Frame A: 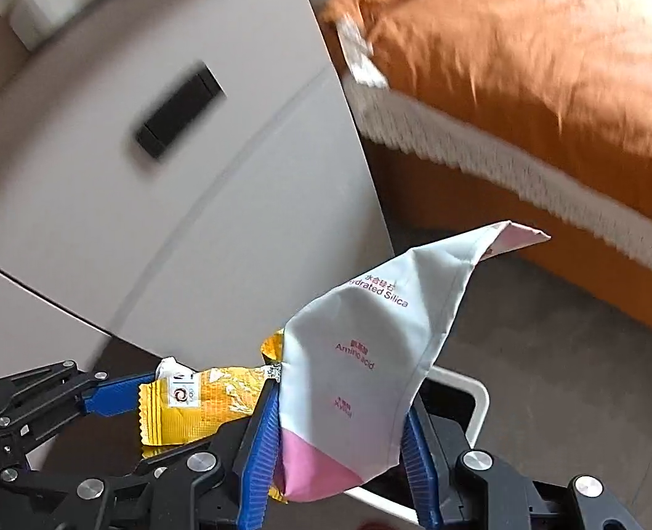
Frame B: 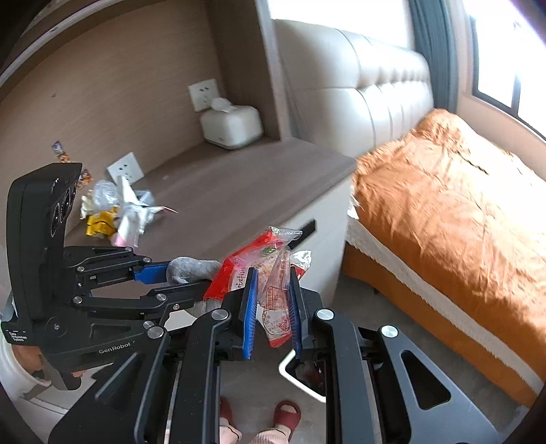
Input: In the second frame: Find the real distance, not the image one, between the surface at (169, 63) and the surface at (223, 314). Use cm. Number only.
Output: 61.0
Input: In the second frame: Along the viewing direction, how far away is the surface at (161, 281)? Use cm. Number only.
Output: 15.7
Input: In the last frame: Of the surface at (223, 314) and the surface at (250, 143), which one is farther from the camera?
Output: surface at (250, 143)
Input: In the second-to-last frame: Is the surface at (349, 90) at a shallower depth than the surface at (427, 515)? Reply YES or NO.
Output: NO
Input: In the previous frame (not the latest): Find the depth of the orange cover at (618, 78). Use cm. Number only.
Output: 36.5
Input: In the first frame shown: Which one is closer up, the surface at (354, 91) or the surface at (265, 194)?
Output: surface at (265, 194)
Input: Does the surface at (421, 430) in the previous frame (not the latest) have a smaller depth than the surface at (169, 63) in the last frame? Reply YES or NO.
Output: YES
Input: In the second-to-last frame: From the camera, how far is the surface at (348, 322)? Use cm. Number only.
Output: 11.0
